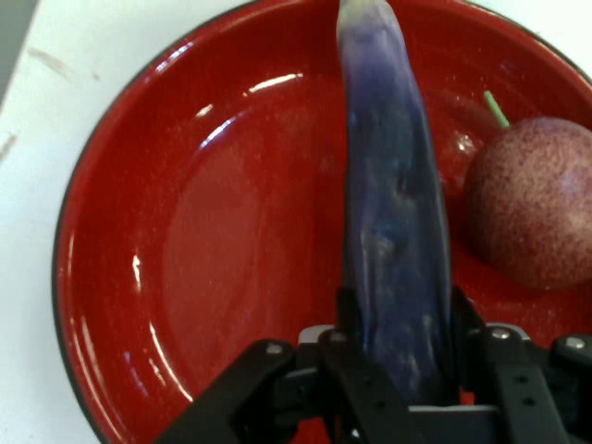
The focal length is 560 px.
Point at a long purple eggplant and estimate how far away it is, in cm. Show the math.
Pixel: (393, 204)
Endpoints: (345, 205), (442, 199)
Apparent span = √((442 − 345)² + (205 − 199)²) = 97 px
True span ≈ 3.0 cm
Depth = focal length × true span / apparent span = 560 × 3.0 / 97 = 17.3 cm
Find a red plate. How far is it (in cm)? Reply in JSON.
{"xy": [186, 232], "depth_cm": 25.9}
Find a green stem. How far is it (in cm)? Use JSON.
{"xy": [497, 109], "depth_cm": 22.7}
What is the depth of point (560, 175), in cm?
19.6
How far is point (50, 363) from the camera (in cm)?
25.0
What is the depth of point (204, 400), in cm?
11.5
